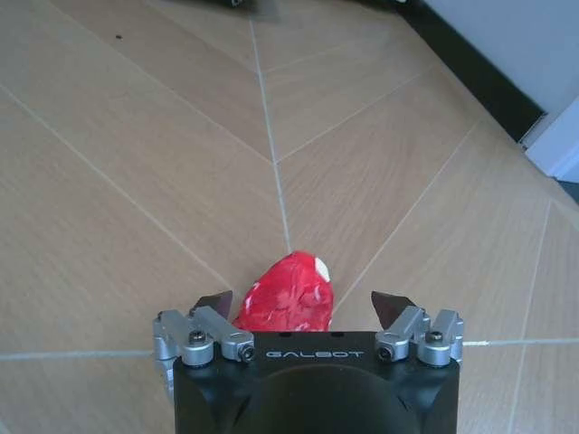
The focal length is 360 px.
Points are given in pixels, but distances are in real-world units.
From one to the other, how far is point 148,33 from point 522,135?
0.603 metres

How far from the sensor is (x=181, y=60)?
0.471 meters

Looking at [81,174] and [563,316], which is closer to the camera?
[81,174]

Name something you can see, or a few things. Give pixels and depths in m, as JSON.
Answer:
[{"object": "floor", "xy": [137, 181], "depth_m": 0.310}]

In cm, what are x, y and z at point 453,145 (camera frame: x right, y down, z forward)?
(25.0, -11.1, 52.2)

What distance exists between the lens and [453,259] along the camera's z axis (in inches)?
13.98

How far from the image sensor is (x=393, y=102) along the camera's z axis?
0.563 metres

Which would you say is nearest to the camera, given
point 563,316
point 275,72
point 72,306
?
point 72,306

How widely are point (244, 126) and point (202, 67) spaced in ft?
0.436

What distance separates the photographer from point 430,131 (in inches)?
20.83

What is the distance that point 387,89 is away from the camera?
1.932ft

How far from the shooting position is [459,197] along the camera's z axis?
0.433 m

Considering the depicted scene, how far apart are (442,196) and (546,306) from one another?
0.507 ft

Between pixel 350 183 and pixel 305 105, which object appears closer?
pixel 350 183

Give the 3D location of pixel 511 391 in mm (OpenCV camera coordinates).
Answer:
(177, 134, 274)

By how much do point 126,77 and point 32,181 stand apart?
0.189m

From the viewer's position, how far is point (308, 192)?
0.362 metres

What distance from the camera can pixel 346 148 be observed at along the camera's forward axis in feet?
1.430
